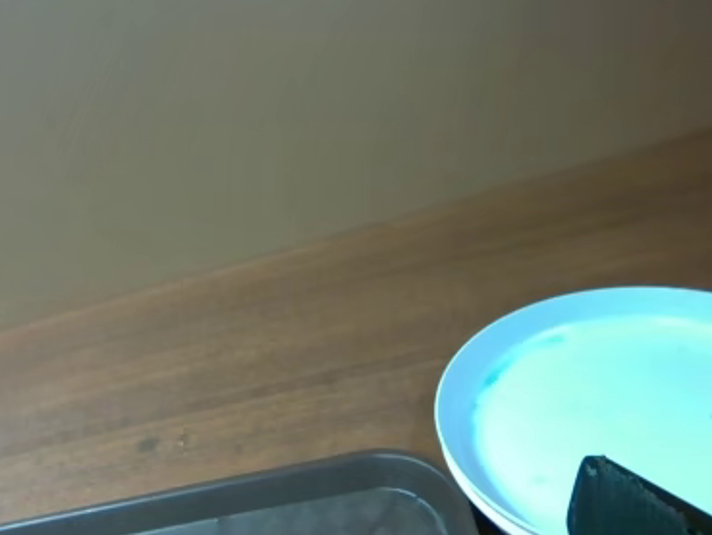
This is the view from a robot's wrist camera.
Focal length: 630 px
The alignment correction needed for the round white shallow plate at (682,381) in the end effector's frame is 21 centimeters right and 12 centimeters down.
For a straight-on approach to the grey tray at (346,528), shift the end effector 4 centimeters right and 18 centimeters down.
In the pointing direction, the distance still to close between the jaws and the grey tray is 15 centimeters.
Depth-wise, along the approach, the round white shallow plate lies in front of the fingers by 19 centimeters.
